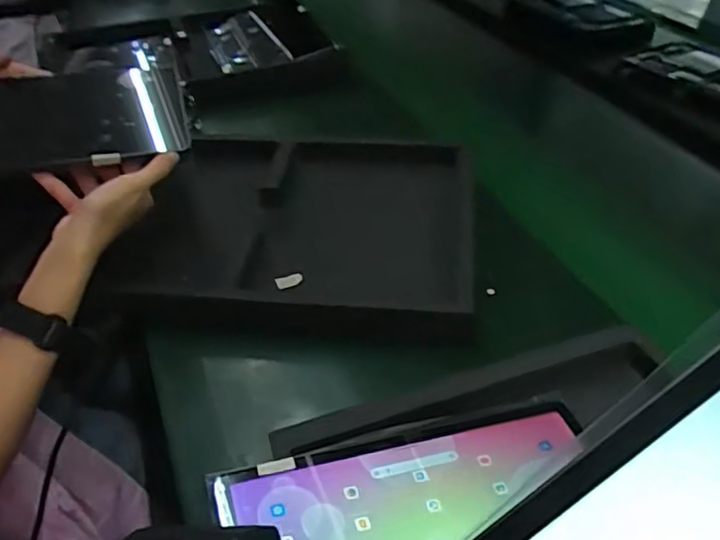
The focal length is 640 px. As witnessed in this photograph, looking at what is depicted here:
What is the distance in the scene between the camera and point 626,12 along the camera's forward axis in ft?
3.823

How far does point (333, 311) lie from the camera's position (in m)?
0.535

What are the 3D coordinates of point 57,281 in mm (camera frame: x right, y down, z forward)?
(-235, 9, 497)

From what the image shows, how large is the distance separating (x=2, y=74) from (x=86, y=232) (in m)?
0.255

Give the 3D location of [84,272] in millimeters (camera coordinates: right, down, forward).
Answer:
(-217, 2, 503)

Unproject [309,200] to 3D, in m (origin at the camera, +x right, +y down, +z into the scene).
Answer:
(-0.053, -0.073, 0.677)

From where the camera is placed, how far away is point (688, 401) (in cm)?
19.0

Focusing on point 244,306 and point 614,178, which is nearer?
point 244,306

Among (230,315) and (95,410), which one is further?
(95,410)

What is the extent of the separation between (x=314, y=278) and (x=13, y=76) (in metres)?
0.371

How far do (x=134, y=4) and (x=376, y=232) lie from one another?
3.242 ft

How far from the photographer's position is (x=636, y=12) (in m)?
1.161

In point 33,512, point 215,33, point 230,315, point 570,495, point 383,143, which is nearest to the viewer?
point 570,495

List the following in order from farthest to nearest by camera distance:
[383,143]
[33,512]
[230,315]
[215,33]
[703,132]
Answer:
1. [215,33]
2. [703,132]
3. [383,143]
4. [33,512]
5. [230,315]

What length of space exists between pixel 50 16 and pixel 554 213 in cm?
108.0

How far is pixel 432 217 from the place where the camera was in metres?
0.631

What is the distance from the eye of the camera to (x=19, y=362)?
481mm

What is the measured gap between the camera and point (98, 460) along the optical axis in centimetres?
68.8

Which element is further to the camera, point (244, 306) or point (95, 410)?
point (95, 410)

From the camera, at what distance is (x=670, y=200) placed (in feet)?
3.039

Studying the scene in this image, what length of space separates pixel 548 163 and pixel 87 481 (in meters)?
0.756

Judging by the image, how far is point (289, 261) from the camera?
0.615m

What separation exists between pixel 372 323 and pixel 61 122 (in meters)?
0.351
